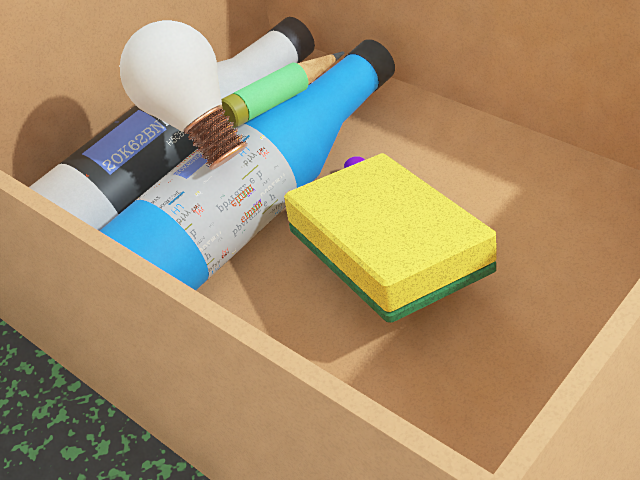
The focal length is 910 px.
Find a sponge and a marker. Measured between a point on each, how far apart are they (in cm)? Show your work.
Sponge: at (391, 236), depth ≈ 45.8 cm
Marker: at (274, 89), depth ≈ 52.0 cm
Difference in the image plane ≈ 10.4 cm
Depth difference = 52.0 − 45.8 = 6.2 cm
Total distance = √(difference in the image plane² + depth difference²) = √(10.4² + 6.2²) = 12.1 cm
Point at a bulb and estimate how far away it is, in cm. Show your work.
Pixel: (180, 86)
Edge pixels: (141, 28), (228, 159)
Size in the image = √((228 − 141)² + (159 − 28)²) = 157 px
True size ≈ 8.2 cm
Distance from the camera = focal length × true size ÷ size in the image = 910 × 8.2 ÷ 157 = 47.5 cm
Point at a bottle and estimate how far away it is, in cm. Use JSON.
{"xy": [252, 181], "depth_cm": 51.0}
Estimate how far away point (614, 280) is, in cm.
48.4
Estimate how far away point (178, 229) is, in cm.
48.6
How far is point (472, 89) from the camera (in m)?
0.585
